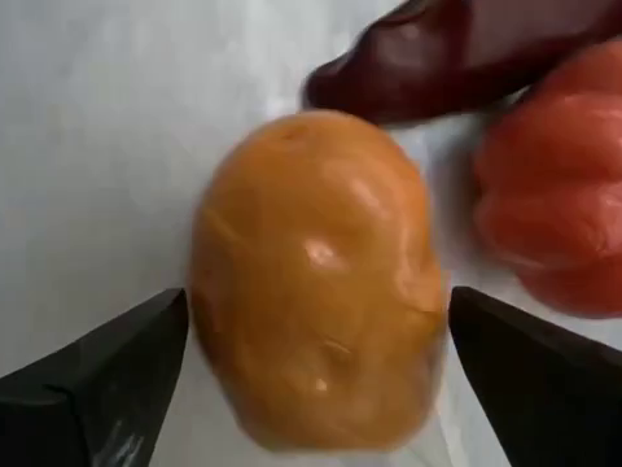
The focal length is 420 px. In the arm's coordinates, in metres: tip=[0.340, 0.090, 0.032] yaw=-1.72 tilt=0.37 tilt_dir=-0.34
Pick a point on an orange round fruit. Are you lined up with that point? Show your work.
Orange round fruit: pixel (314, 278)
Going straight down, the gripper lands at: (321, 307)
Gap right in the image ≈ -0.004 m
Gap up in the image ≈ 0.009 m
Image right, in the arm's axes = (cos(yaw), sin(yaw)) = (cos(-1.72), sin(-1.72)) = (-0.149, -0.989)
Image up, in the arm's axes = (-sin(yaw), cos(yaw)) = (0.989, -0.149)
Move = gap right · image right + gap up · image up = -0.004 · (-0.149, -0.989) + 0.009 · (0.989, -0.149) = (0.009, 0.003) m
New position = tip + move = (0.340, 0.090) + (0.009, 0.003) = (0.349, 0.093) m
Distance to move = √(0.009² + 0.003²) = 0.009 m
Lined up (within 0.02 m)? 0.009 < 0.02, so yes
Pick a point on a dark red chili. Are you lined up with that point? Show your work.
Dark red chili: pixel (469, 59)
Going straight down, the gripper lands at: (321, 307)
Gap right in the image ≈ 0.047 m
Gap up in the image ≈ 0.071 m
Image right, in the arm's axes = (cos(yaw), sin(yaw)) = (cos(-1.72), sin(-1.72)) = (-0.149, -0.989)
Image up, in the arm's axes = (-sin(yaw), cos(yaw)) = (0.989, -0.149)
Move = gap right · image right + gap up · image up = 0.047 · (-0.149, -0.989) + 0.071 · (0.989, -0.149) = (0.063, -0.057) m
New position = tip + move = (0.340, 0.090) + (0.063, -0.057) = (0.403, 0.033) m
Distance to move = √(0.063² + (-0.057)²) = 0.085 m
Lined up (within 0.02 m)? 0.085 ≥ 0.02, so no
